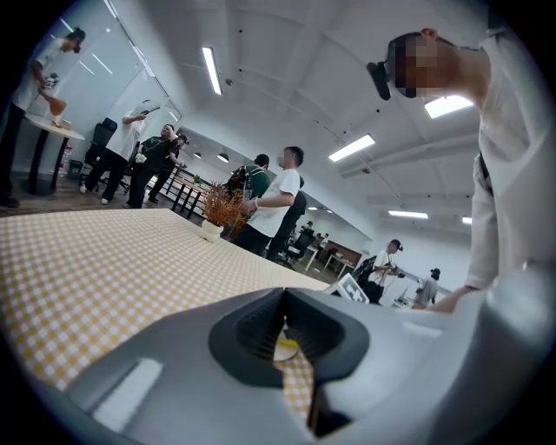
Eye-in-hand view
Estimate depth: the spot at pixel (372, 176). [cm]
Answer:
Approximately 307.8 cm.
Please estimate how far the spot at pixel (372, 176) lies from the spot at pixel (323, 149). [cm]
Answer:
Approximately 155.7 cm.
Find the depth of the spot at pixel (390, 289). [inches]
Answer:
Approximately 113.5 in.
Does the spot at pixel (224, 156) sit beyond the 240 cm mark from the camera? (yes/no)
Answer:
Yes.
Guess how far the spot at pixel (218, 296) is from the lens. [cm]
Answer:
Approximately 25.3 cm.
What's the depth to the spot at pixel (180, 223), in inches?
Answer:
Approximately 19.1 in.
